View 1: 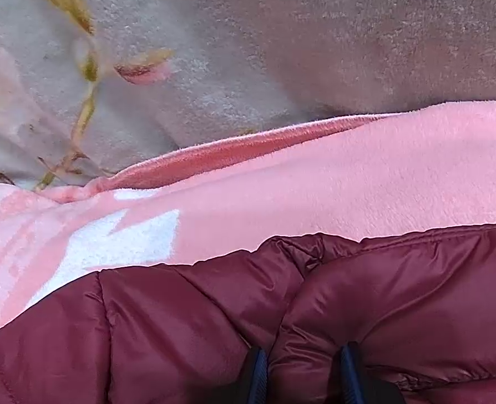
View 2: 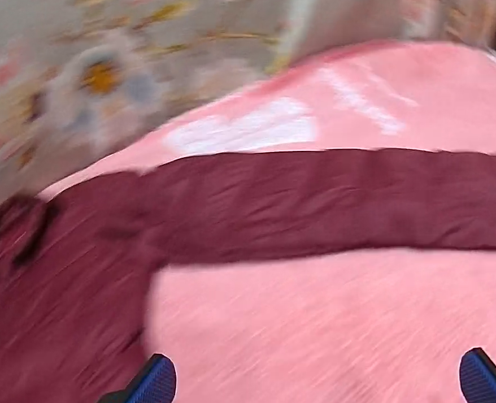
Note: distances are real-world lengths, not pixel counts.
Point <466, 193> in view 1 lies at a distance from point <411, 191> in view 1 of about 0.026 m.
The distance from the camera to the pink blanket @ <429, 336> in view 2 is 0.167 m.
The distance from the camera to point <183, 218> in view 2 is 0.339 m.
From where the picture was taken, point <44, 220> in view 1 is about 0.236 m away.
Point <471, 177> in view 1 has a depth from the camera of 0.136 m.
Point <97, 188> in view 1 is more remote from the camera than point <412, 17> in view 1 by 0.135 m.
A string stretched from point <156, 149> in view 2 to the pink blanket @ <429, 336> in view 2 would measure 0.506 m.
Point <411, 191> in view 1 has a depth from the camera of 0.143 m.
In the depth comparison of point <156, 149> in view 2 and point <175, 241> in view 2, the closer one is point <175, 241> in view 2.
